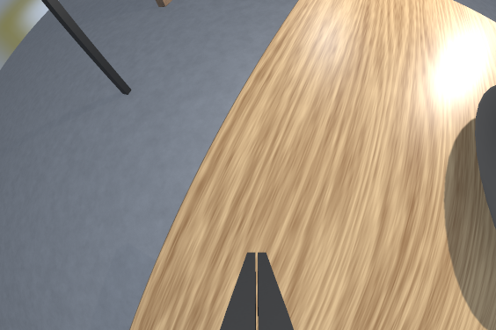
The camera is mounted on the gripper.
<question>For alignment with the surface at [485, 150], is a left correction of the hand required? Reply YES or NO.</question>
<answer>NO</answer>
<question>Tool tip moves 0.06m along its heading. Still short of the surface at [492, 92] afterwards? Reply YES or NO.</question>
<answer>YES</answer>
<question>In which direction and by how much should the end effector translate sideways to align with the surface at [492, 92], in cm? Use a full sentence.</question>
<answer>Measured sideways from the fingers, the position of the surface at [492, 92] is 24cm to the right.</answer>
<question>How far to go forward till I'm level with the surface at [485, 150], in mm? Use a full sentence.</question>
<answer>The remaining forward travel before the fingers are even with the surface at [485, 150] is 59mm.</answer>
